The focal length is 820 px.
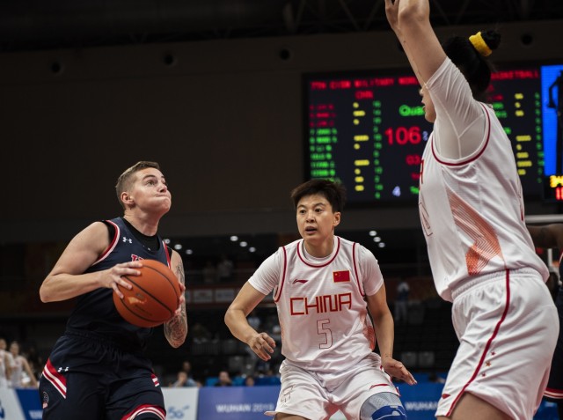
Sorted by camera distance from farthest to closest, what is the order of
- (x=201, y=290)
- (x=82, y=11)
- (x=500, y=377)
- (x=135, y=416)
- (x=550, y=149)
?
(x=201, y=290), (x=82, y=11), (x=550, y=149), (x=135, y=416), (x=500, y=377)

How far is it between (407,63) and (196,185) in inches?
206

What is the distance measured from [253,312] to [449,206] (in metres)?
16.1

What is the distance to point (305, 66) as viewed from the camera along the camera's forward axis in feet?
57.6

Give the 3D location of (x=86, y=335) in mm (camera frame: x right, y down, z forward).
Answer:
(-1015, 655, 4281)

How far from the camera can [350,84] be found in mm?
13789

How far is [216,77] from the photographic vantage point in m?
17.8

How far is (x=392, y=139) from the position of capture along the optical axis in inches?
532

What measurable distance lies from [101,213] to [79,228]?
702mm

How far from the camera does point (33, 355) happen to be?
1623 cm

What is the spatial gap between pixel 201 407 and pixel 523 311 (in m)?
8.08

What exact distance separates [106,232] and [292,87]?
13.6 meters

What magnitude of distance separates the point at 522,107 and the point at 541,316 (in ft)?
36.9

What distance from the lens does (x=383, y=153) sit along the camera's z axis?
13.5m

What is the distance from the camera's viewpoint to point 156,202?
4605 mm

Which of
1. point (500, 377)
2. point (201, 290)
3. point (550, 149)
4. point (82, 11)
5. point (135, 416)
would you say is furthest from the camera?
point (201, 290)

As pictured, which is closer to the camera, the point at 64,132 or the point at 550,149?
the point at 550,149

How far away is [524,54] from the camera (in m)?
17.0

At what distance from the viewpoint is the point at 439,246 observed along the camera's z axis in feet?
9.68

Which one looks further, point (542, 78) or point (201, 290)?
point (201, 290)

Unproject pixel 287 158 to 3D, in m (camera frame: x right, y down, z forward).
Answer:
(0.12, -1.11, 17.56)

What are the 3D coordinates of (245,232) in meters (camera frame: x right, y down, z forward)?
(-0.79, 0.50, 18.14)

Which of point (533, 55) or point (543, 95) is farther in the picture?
point (533, 55)
